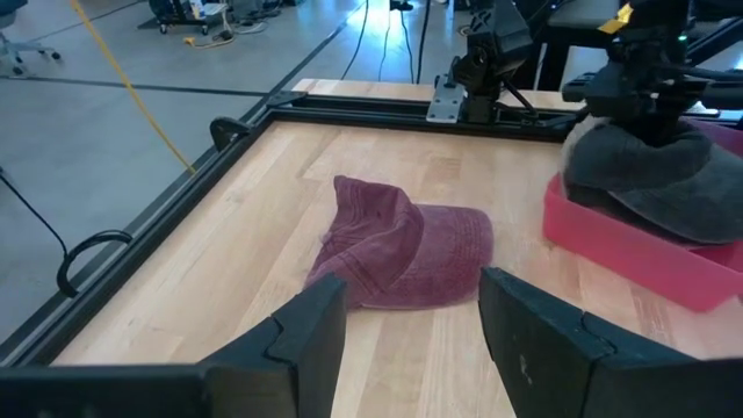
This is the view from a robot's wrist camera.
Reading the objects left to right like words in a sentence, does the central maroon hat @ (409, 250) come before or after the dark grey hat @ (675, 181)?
before

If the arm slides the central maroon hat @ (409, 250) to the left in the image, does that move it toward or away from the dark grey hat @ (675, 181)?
away from

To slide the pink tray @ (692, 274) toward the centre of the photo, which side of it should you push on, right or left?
right

